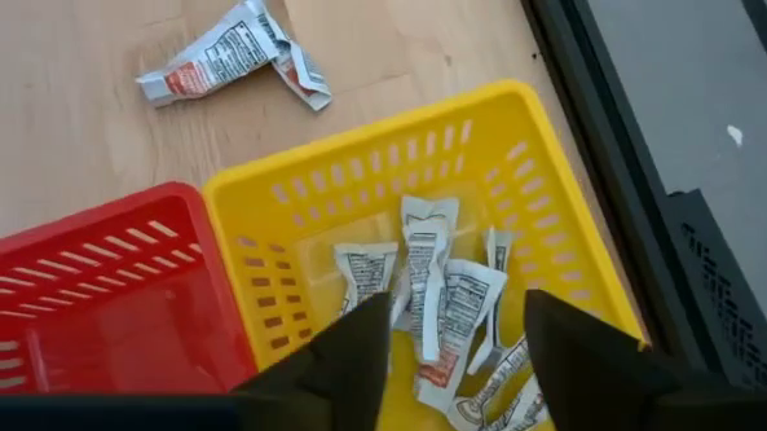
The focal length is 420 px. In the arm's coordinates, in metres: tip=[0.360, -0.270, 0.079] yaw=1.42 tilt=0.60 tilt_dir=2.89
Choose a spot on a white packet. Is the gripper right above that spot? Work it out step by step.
White packet: pixel (475, 282)
Where the gripper would land: (432, 317)
Error right in the picture ≈ 0.017 m
Error up in the picture ≈ 0.014 m
Picture right, in the arm's axes = (cos(yaw), sin(yaw)) = (cos(1.42), sin(1.42)) = (0.150, 0.989)
Picture up, in the arm's axes = (-sin(yaw), cos(yaw)) = (-0.989, 0.150)
Move = error right × picture right + error up × picture up = 0.017 × (0.150, 0.989) + 0.014 × (-0.989, 0.150) = (-0.011, 0.019) m
New position = tip + move = (0.360, -0.270) + (-0.011, 0.019) = (0.349, -0.251) m
Length of the move = √((-0.011)² + 0.019²) = 0.022 m
Lined up (within 0.02 m)? 0.022 ≥ 0.02, so no
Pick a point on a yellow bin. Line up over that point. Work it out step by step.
Yellow bin: pixel (470, 149)
Where the gripper would land: (432, 317)
Error right in the picture ≈ 0.013 m
Error up in the picture ≈ 0.062 m
Picture right, in the arm's axes = (cos(yaw), sin(yaw)) = (cos(1.42), sin(1.42)) = (0.150, 0.989)
Picture up, in the arm's axes = (-sin(yaw), cos(yaw)) = (-0.989, 0.150)
Move = error right × picture right + error up × picture up = 0.013 × (0.150, 0.989) + 0.062 × (-0.989, 0.150) = (-0.059, 0.022) m
New position = tip + move = (0.360, -0.270) + (-0.059, 0.022) = (0.301, -0.248) m
Length of the move = √((-0.059)² + 0.022²) = 0.063 m
Lined up before the move (within 0.02 m)? 0.063 ≥ 0.02, so no
